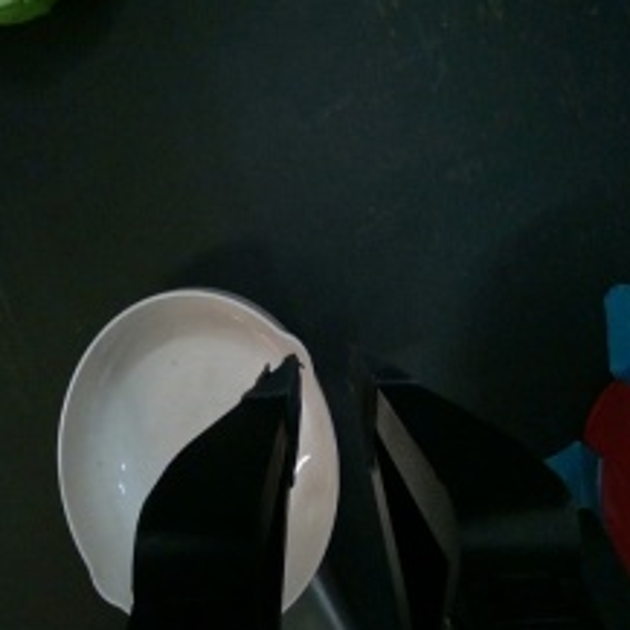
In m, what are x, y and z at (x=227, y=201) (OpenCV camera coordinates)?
(-0.038, -0.037, 0.197)

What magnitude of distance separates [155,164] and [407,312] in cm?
12.0

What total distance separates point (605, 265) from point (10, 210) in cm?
26.1

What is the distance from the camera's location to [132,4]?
0.632 ft

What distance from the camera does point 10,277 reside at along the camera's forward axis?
0.204 metres

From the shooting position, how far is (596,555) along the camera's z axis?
21.0 centimetres

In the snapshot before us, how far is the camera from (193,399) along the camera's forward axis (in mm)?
202

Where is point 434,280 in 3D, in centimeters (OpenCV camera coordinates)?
(5.1, -1.1, 19.7)

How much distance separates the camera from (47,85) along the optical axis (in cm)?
19.6

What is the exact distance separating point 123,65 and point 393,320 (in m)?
0.143

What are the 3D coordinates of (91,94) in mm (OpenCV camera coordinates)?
(-98, -72, 196)

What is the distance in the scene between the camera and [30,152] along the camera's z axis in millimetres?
199

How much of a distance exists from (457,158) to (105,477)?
0.605ft

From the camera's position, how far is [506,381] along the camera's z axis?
0.199m

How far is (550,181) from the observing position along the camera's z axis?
0.631 ft

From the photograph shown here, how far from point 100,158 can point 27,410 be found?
0.095 meters

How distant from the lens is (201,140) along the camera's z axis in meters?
0.196

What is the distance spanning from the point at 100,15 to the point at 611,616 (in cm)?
30.7
